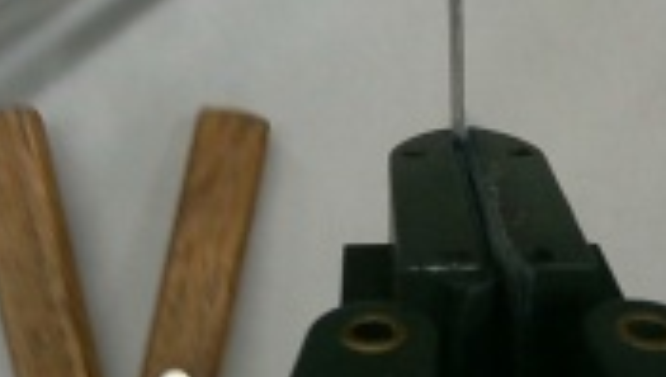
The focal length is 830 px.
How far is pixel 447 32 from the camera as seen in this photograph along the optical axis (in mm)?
207

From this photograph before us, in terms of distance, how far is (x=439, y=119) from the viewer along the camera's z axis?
0.200 meters

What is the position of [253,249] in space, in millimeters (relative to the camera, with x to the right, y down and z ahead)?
(-17, 13, 183)

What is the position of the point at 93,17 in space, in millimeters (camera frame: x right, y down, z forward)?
(-55, -40, 195)

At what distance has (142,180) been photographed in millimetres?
184

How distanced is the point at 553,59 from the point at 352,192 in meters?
0.066

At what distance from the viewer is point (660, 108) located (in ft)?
0.689

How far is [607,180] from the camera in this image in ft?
0.660

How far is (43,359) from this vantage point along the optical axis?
0.526 ft

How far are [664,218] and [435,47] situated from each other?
71 mm

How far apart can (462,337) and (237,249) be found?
0.098 metres

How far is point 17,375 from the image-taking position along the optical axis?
16.0cm

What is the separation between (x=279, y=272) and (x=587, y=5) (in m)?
0.110

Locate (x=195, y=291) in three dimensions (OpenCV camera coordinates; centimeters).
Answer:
(-2.6, 2.0, 16.4)

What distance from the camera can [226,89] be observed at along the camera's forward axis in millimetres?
194

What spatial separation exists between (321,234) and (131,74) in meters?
0.057

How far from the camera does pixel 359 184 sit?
0.192 metres
